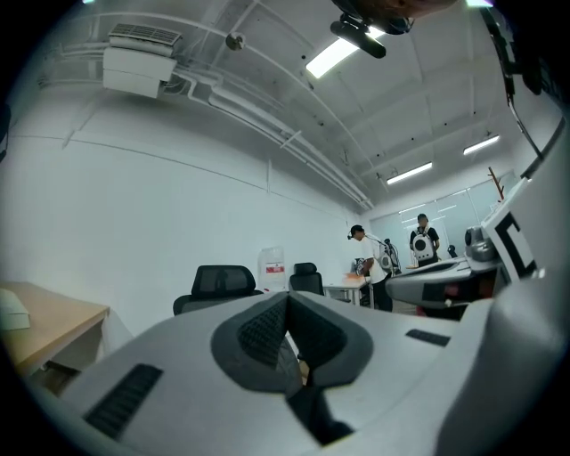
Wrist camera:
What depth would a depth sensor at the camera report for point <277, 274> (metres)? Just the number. 1.25
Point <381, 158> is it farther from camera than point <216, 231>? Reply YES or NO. YES
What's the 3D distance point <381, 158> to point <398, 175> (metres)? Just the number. 0.77
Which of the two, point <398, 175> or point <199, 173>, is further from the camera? point <398, 175>
